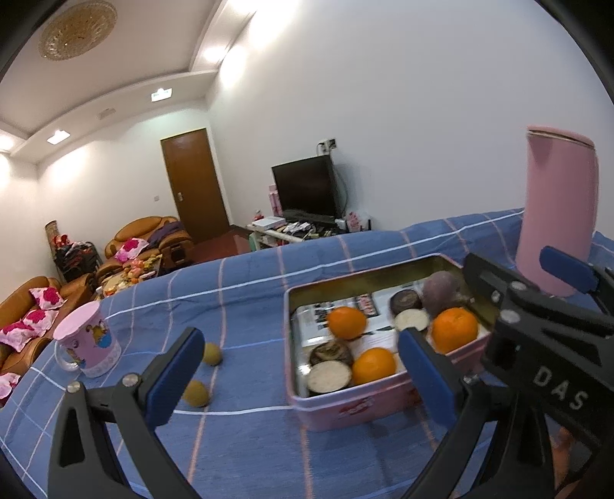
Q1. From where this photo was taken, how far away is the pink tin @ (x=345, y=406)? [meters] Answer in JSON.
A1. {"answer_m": 0.13}

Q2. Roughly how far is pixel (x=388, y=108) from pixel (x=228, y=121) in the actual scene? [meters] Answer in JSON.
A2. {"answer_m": 2.66}

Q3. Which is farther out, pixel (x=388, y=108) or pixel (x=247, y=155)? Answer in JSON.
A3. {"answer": "pixel (x=247, y=155)"}

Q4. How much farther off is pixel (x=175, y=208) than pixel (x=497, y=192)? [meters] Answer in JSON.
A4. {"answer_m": 2.92}

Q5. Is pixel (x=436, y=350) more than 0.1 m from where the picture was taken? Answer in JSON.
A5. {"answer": true}

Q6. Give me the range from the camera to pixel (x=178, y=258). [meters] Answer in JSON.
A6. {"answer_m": 2.91}

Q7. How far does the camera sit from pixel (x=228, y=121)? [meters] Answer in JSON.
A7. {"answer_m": 2.87}

